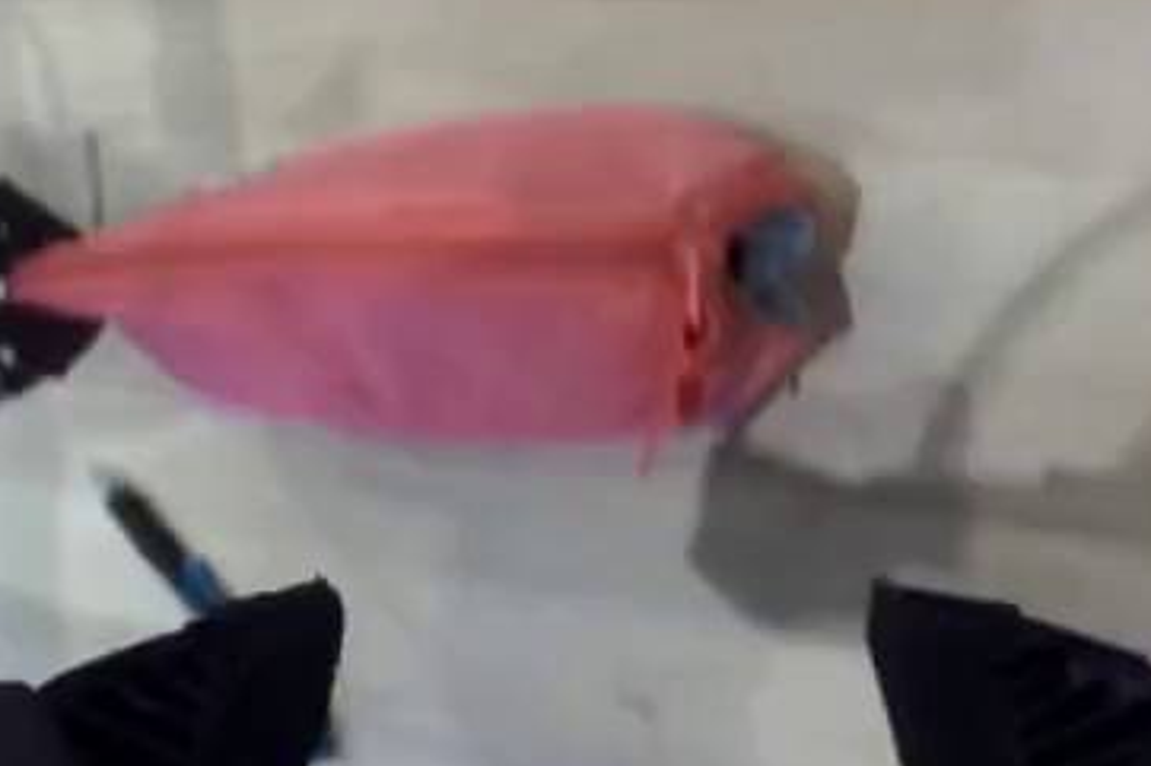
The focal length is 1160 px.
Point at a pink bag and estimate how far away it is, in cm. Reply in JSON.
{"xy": [465, 284], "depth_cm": 27.9}
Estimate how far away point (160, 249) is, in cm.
30.7
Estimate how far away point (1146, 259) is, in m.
0.290
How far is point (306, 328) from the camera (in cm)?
31.1
